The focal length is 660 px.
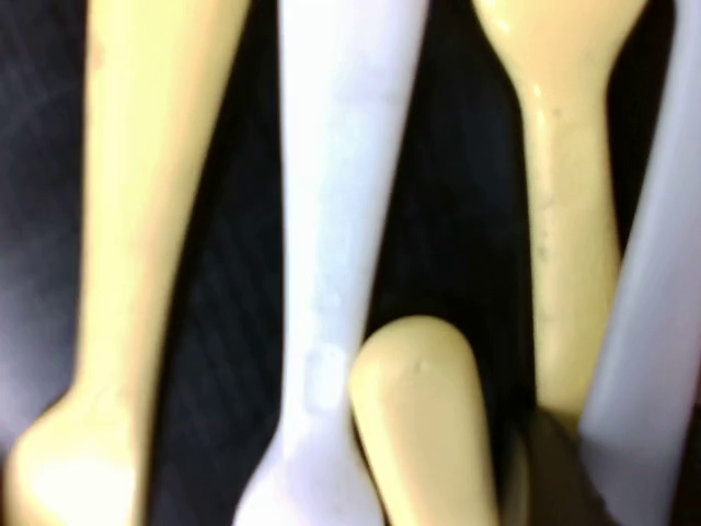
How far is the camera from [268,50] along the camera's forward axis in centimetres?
10.1

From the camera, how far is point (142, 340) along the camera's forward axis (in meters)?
0.117

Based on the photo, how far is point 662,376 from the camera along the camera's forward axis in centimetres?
11.0

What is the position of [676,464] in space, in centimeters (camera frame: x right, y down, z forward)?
(5.6, 3.3, 11.2)

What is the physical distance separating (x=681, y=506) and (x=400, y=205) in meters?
0.070

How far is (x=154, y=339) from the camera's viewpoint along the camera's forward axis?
11.7 centimetres

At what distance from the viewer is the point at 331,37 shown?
9.9 cm

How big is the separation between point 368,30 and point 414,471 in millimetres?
72

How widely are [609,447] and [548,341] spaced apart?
0.065 feet

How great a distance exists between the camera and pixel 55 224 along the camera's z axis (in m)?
0.108

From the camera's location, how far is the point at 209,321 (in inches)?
4.59

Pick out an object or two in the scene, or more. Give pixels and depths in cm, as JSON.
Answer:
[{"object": "spoon handle", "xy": [422, 427], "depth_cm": 11.1}, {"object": "knife", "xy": [142, 218], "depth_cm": 10.9}, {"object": "pale fork", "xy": [340, 198], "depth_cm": 10.7}]

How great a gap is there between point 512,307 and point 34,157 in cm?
8.2

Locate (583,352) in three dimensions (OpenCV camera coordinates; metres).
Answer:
(0.041, 0.014, 0.113)

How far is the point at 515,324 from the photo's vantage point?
118mm
